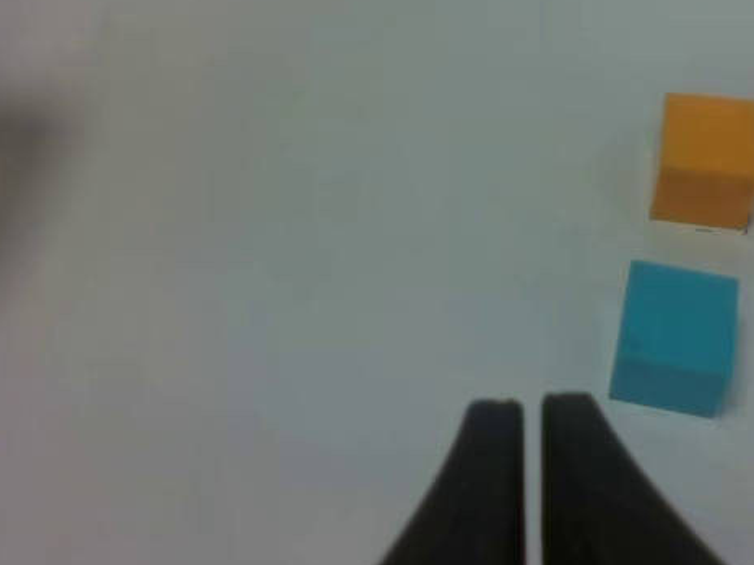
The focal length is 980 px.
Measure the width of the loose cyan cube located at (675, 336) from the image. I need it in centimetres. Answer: ~4.1cm
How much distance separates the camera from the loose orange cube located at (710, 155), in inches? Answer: ~15.6in
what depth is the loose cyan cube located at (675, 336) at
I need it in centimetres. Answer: ~35.2cm
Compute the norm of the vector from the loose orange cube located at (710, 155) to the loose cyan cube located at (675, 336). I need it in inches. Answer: ~3.3in
